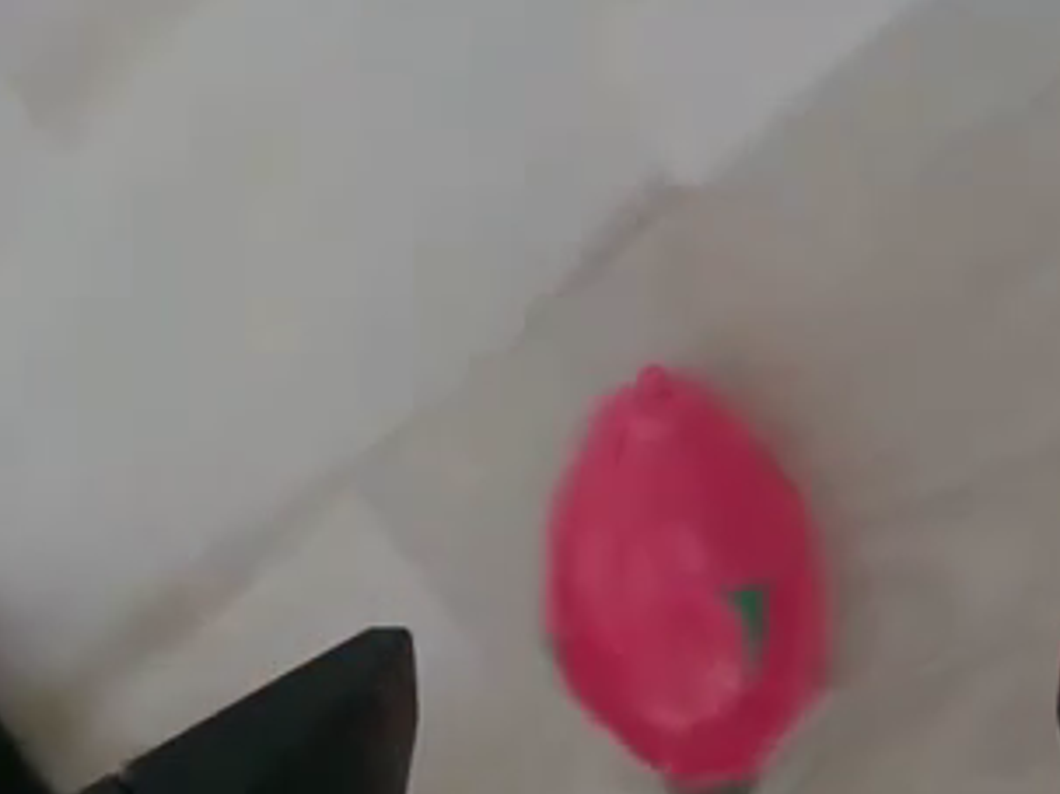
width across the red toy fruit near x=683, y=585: 0.058 metres
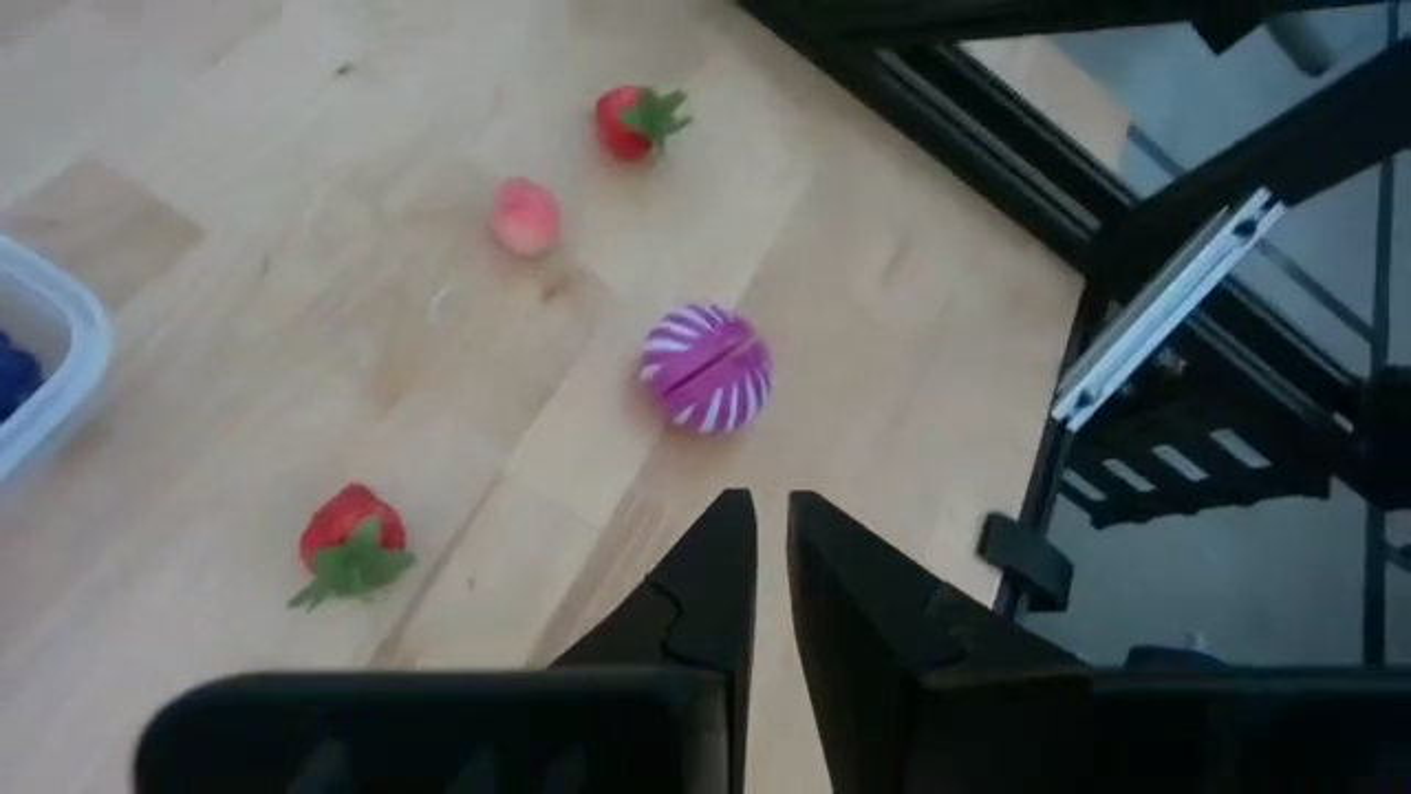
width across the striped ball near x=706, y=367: 0.053 metres
